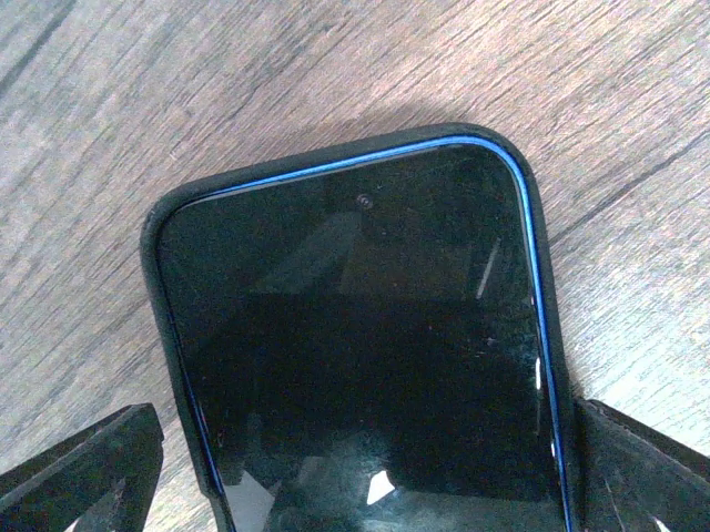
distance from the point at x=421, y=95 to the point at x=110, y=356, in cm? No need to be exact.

9 centimetres

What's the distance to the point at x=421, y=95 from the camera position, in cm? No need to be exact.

9 centimetres

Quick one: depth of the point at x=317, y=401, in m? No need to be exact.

0.09 metres

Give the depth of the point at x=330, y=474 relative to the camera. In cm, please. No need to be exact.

9 centimetres

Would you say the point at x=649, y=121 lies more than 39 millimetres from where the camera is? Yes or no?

yes

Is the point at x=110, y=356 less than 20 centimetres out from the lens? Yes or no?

yes

